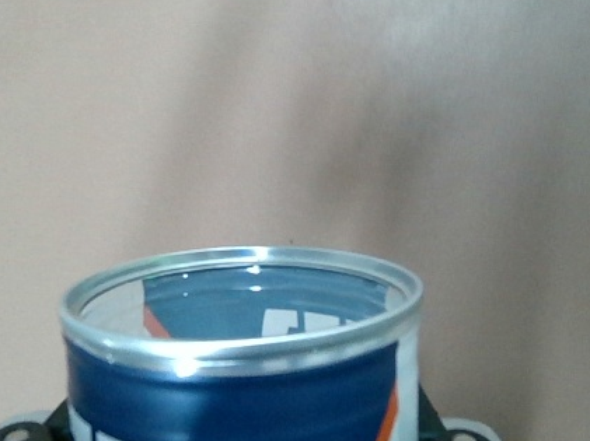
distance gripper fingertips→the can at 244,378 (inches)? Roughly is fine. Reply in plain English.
From the fingertips, the distance to the can at 244,378 comes to 3 inches.
